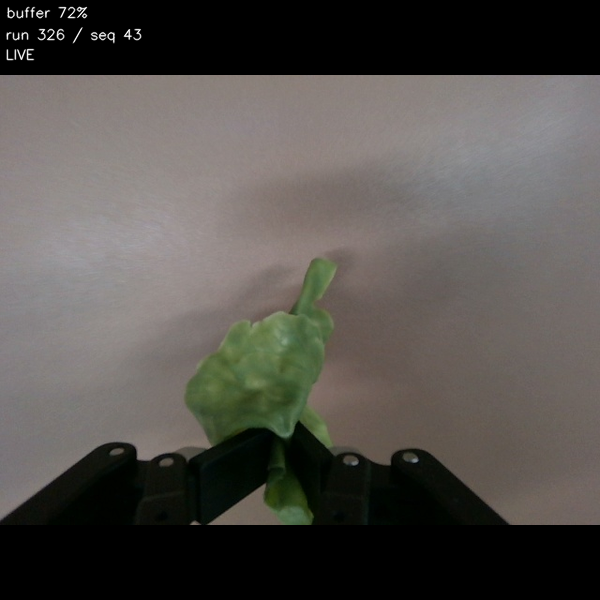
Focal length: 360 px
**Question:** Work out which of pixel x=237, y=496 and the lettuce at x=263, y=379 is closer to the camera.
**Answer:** Weighing pixel x=237, y=496 against the lettuce at x=263, y=379 for camera distance, the nearer is pixel x=237, y=496.

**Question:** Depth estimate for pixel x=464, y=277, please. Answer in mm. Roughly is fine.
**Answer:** From the lens, pixel x=464, y=277 is about 245 mm away.

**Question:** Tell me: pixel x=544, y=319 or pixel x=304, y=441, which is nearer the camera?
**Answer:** Comparing how far pixel x=544, y=319 and pixel x=304, y=441 are from the camera, the nearer is pixel x=304, y=441.

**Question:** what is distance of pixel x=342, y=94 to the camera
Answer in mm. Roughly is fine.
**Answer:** The range from the camera to pixel x=342, y=94 is 214 mm.

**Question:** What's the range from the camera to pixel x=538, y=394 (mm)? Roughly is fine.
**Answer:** Seen from the camera, pixel x=538, y=394 lies at a depth of 270 mm.

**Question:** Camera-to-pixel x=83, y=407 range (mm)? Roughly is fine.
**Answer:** The camera sees pixel x=83, y=407 at a depth of 236 mm.

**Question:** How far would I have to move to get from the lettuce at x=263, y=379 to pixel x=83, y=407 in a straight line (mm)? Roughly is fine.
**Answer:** The lettuce at x=263, y=379 and pixel x=83, y=407 sit about 164 mm from each other.

